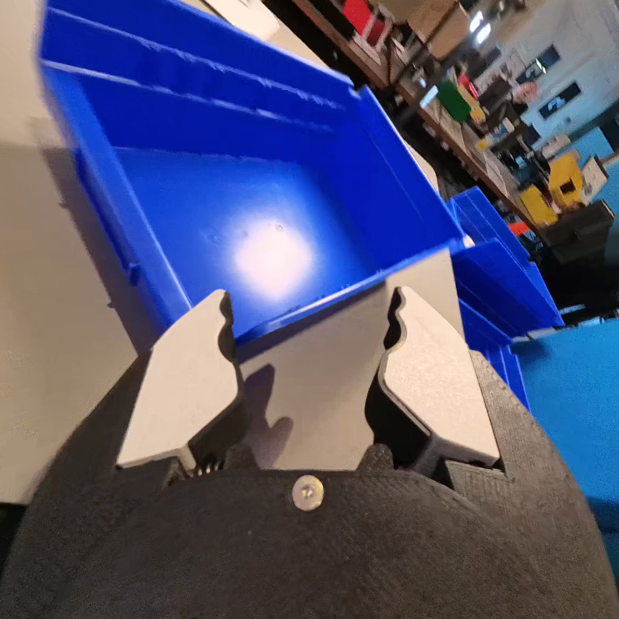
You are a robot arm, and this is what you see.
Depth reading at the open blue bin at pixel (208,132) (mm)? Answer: 243 mm.
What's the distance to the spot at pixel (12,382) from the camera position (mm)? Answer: 136 mm.
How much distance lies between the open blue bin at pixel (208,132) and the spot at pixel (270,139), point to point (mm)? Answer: 71 mm.
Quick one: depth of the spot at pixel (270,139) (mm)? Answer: 288 mm.
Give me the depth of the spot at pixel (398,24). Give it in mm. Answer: 1602 mm.
